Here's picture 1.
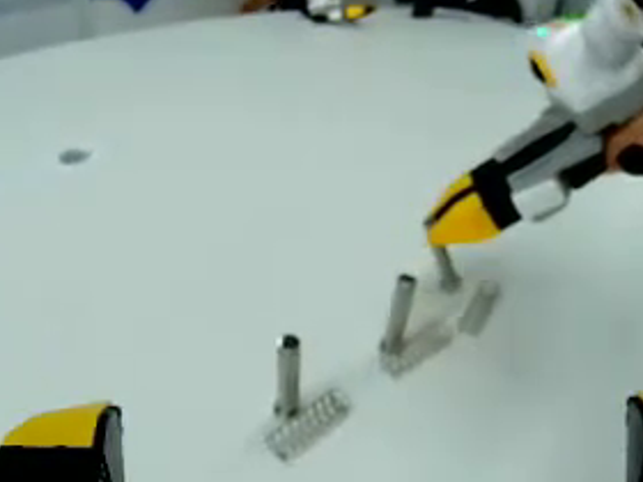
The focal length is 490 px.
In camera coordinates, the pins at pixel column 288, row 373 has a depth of 23.8 cm.
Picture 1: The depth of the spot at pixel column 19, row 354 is 27.0 cm.
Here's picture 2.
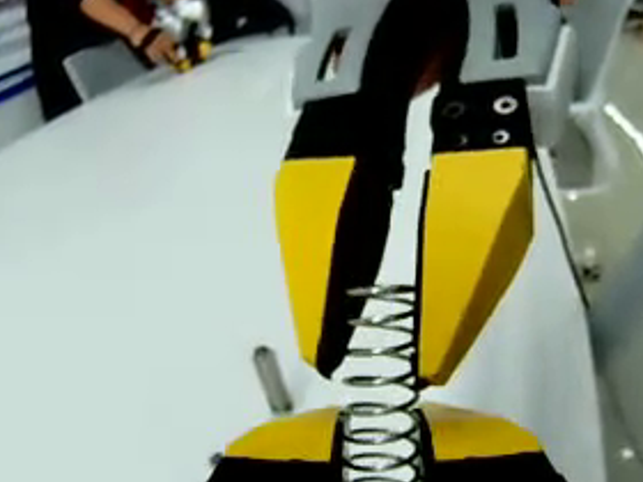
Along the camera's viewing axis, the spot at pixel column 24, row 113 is 214.2 cm out.
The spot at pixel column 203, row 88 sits 115.5 cm from the camera.
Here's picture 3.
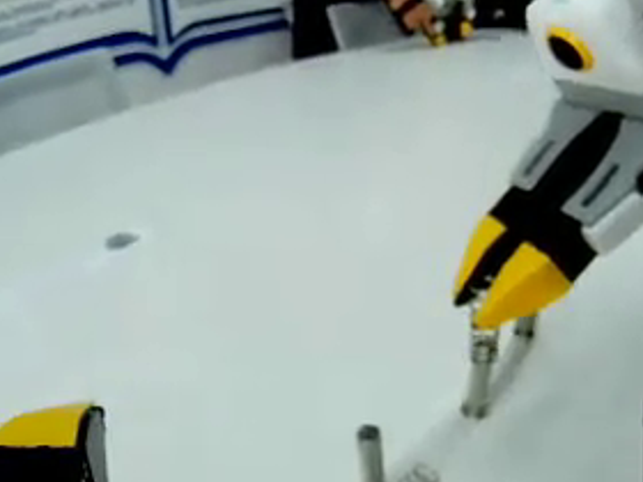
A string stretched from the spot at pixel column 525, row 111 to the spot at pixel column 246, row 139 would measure 47.5 cm.
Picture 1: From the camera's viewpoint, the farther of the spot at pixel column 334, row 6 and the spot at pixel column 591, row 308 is the spot at pixel column 334, row 6.
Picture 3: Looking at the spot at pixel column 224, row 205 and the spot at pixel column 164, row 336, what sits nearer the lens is the spot at pixel column 164, row 336.
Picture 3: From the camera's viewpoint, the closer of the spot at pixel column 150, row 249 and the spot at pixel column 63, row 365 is the spot at pixel column 63, row 365.
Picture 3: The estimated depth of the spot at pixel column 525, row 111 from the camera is 76.7 cm.
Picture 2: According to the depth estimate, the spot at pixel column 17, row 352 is 39.9 cm from the camera.
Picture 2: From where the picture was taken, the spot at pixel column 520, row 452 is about 7.9 cm away.
